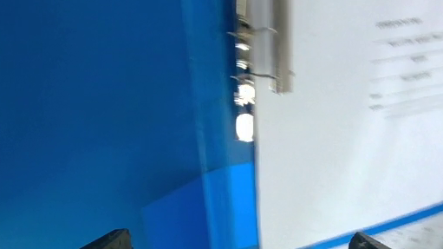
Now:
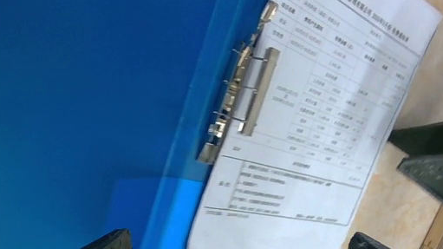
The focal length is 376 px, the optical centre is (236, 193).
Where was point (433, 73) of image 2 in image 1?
out of view
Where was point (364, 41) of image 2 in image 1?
out of view
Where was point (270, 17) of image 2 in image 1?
out of view
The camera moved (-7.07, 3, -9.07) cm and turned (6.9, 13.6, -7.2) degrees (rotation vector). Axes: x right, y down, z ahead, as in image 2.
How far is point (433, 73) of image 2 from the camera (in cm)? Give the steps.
Match in image 1: out of view, so can't triangulate
Depth by eye ≈ 43.3 cm
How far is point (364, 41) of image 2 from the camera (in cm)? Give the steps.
Match in image 1: out of view, so can't triangulate
Depth by eye ≈ 35.3 cm
